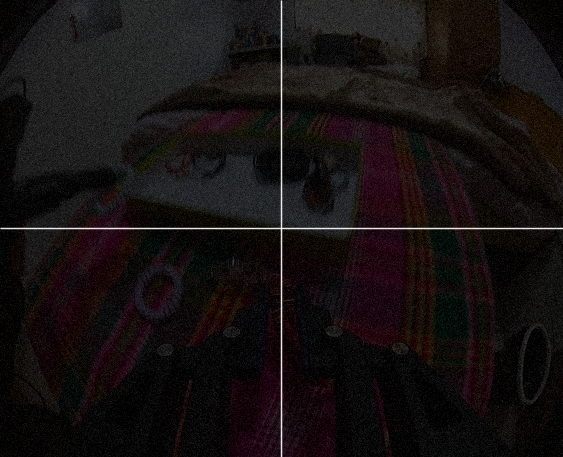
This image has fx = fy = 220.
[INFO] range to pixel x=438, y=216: 19cm
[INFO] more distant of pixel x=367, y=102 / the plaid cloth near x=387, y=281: pixel x=367, y=102
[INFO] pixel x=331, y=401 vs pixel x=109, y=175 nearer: pixel x=331, y=401
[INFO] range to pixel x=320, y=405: 10cm
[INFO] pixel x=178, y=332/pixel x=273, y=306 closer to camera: pixel x=273, y=306
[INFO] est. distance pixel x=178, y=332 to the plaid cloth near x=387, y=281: 16cm
